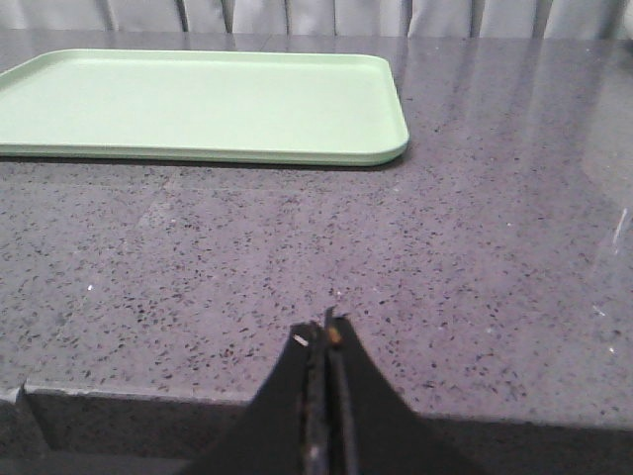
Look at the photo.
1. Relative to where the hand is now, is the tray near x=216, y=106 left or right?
left
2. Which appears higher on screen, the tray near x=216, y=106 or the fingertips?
the tray near x=216, y=106
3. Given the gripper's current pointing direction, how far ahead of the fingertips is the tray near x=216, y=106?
33.9 cm
